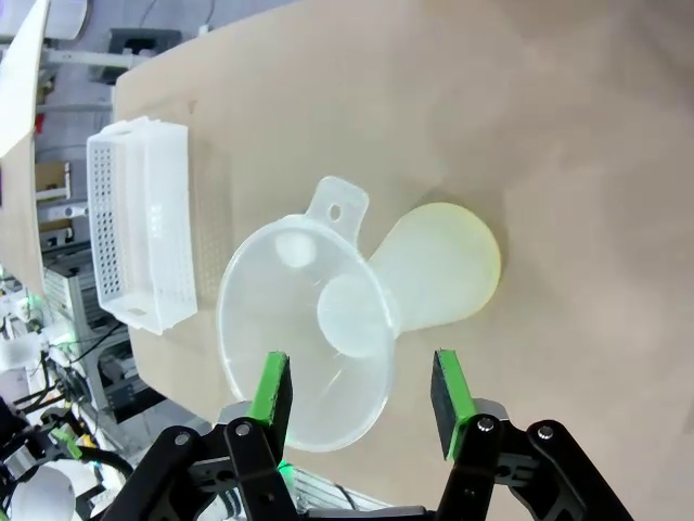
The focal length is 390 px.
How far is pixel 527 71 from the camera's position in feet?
0.884

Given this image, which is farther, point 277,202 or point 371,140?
point 277,202

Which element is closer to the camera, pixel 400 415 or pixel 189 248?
pixel 400 415

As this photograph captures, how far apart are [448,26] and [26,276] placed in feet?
5.558

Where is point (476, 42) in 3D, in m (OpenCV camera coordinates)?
(0.108, -0.191, 0.284)

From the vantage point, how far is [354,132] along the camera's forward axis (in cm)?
36.2

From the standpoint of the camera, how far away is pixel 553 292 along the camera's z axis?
0.975 ft

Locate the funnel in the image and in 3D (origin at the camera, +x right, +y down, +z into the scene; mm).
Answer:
(309,347), at (-22, 45, 218)

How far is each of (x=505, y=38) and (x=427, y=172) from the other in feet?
0.453

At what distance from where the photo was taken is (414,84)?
1.054 feet

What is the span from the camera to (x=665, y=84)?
0.691 ft

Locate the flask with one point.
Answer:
(439, 272)

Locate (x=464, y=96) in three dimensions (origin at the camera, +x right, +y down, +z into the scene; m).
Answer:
(0.098, -0.145, 0.302)

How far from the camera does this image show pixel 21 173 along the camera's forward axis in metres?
1.071

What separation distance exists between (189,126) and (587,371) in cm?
54.2

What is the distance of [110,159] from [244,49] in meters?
0.321

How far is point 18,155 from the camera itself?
3.499ft

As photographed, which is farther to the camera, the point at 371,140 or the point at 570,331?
the point at 371,140

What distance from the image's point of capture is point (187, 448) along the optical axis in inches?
3.49
